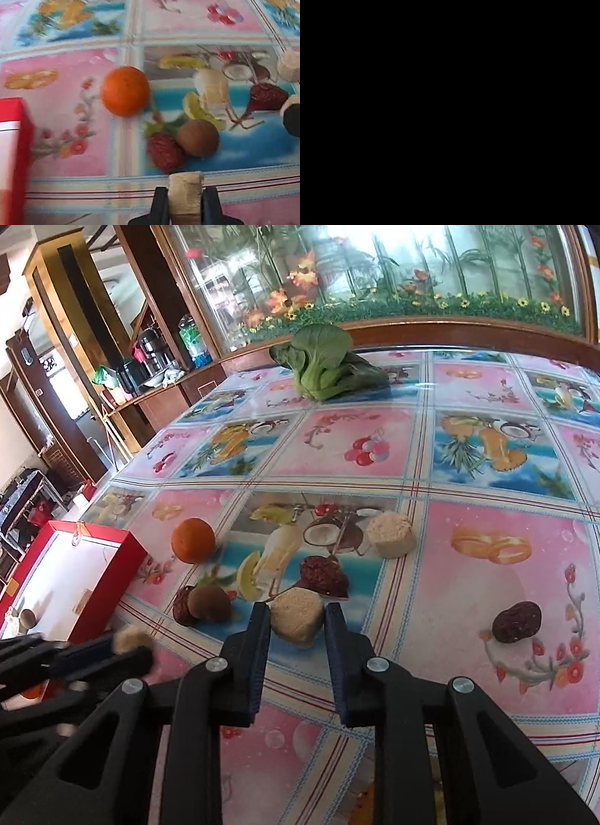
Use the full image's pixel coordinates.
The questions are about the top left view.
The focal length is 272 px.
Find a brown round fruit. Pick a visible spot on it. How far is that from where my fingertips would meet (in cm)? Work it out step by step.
Where the fingertips would meet: pixel (183, 199), depth ≈ 13.1 cm
Brown round fruit: pixel (197, 137), depth ≈ 15.3 cm
Forward = object depth - fingertip depth = 15.3 - 13.1 = 2.2 cm
Right of the fingertips ≈ 0.8 cm
Down from the fingertips ≈ -3.0 cm
Total distance = √(forward² + right² + down²) = √(2.2² + 0.8² + (-3.0)²) = 3.8 cm
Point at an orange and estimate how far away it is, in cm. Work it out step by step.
Location: (126, 90)
Edges: (125, 66), (125, 116)
Size in pixels = 116 - 66 = 50 px
True size ≈ 3.3 cm
Distance = focal length × true size / size in pixels = 272 × 3.3 / 50 = 18.0 cm
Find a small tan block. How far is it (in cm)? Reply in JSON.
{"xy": [185, 196], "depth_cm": 11.1}
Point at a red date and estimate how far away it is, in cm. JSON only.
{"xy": [165, 151], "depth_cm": 15.3}
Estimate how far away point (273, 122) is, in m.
0.187
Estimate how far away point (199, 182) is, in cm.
11.5
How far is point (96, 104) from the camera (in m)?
0.190
